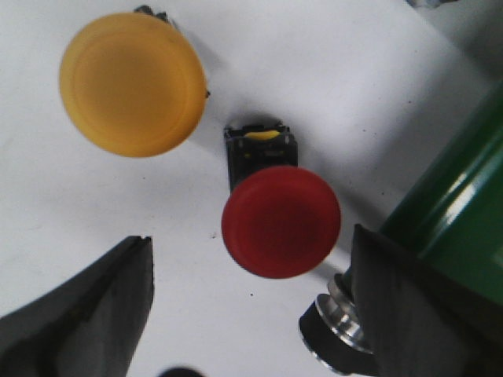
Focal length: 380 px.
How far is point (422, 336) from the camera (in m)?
0.081
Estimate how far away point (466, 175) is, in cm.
13.2
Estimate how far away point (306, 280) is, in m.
0.219
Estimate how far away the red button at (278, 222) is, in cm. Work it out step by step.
Real size: about 3.8 cm
Edges: (222, 222), (339, 222)
Apparent size = 339 - 222 = 117 px
Distance from the camera = focal length * real size / apparent size = 380 * 3.8 / 117 = 12.3 cm
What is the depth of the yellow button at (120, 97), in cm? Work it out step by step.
Real size: about 3.7 cm
Edges: (84, 134), (181, 36)
Apparent size = sqrt((181 - 84)^2 + (134 - 36)^2) = 138 px
Distance from the camera = focal length * real size / apparent size = 380 * 3.7 / 138 = 10.2 cm
